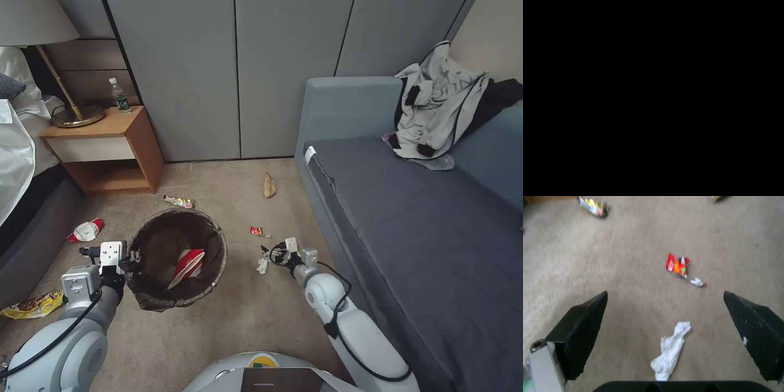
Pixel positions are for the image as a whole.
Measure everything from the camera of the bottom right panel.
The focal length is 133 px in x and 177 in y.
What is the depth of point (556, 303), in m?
0.397
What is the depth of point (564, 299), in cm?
39.5
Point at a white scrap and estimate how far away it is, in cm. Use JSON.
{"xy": [669, 351], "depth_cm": 25.9}
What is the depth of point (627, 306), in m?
0.330
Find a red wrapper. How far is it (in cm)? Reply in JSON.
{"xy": [678, 267], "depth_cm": 33.7}
